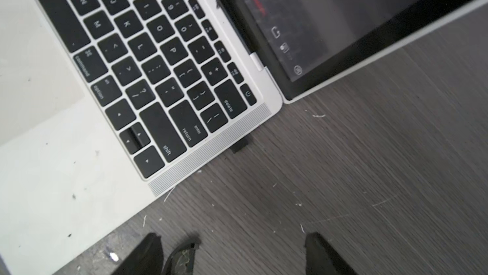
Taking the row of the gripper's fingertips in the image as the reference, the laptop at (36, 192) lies above it.
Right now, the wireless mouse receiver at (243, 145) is 3 in from the gripper tips.
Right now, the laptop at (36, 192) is 6 in from the gripper tips.
